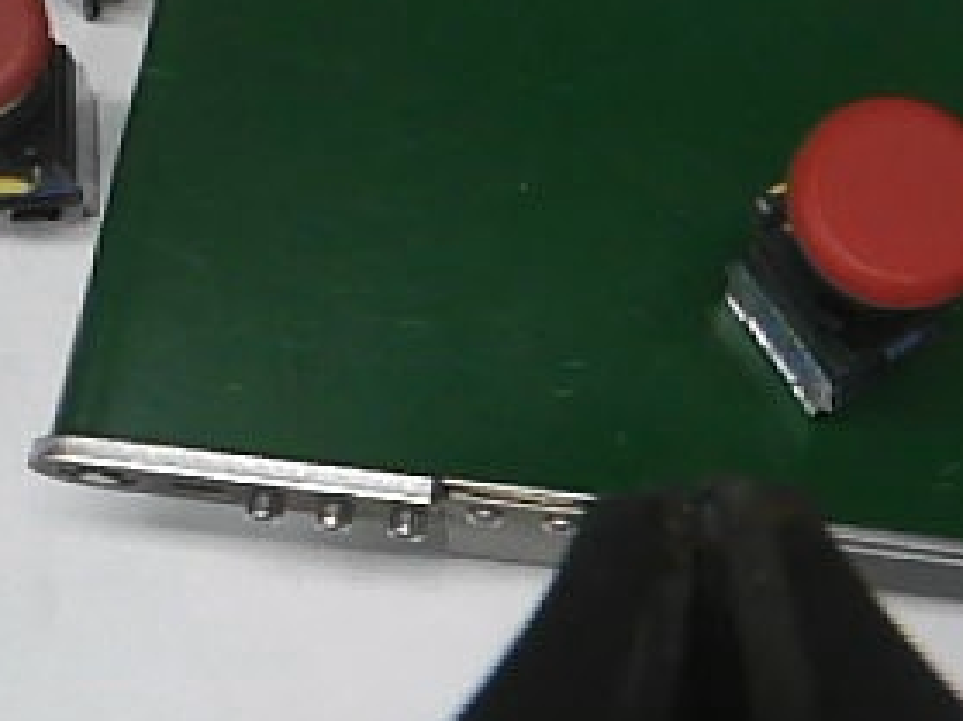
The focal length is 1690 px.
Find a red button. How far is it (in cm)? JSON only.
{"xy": [895, 181], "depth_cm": 30.3}
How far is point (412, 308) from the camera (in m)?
0.35
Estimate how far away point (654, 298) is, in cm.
35.7
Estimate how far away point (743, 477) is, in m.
0.34
